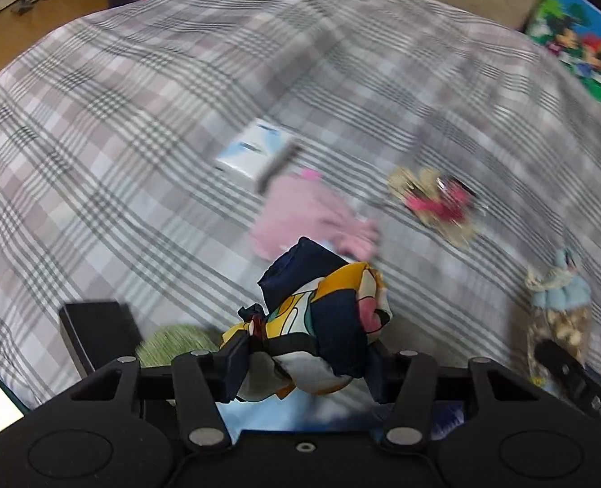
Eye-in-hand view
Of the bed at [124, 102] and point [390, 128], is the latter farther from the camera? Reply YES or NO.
YES

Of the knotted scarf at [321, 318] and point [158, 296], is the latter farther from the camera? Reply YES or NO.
YES

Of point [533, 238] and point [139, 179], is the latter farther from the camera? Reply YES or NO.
NO

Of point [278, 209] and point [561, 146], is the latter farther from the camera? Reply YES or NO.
YES

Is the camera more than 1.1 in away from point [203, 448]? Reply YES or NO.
YES

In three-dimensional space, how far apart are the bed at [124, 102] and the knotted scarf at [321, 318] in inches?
14.2 in

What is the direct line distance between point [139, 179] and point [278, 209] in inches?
6.1 in

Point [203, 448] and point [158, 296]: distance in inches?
9.6 in

